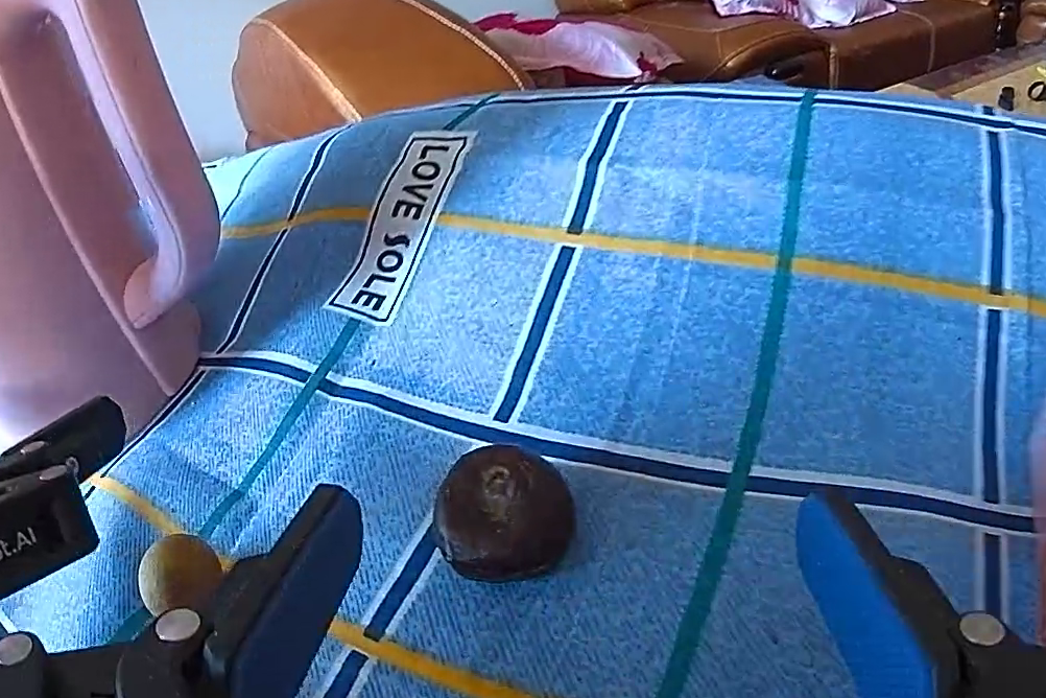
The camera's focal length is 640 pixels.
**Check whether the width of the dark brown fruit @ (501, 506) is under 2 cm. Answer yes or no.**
no

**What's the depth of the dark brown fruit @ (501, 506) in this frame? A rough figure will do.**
16 cm

